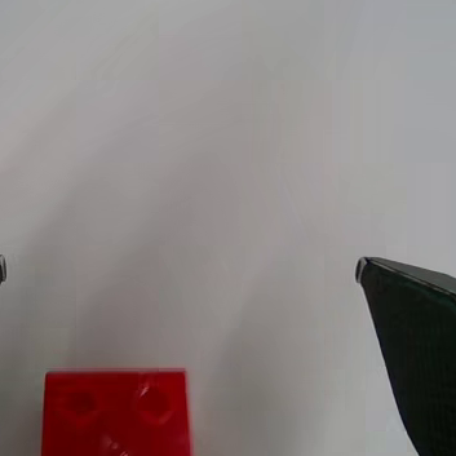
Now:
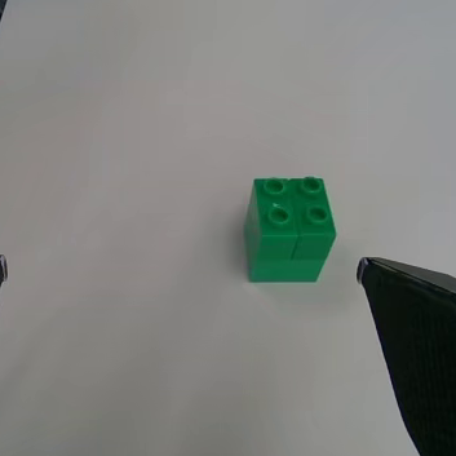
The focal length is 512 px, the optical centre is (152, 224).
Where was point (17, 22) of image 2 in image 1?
out of view
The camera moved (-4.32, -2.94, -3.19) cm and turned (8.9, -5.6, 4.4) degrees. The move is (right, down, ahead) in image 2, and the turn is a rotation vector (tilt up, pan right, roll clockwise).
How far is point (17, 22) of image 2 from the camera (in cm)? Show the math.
In image 1: out of view, so can't triangulate
Depth by eye ≈ 35.7 cm
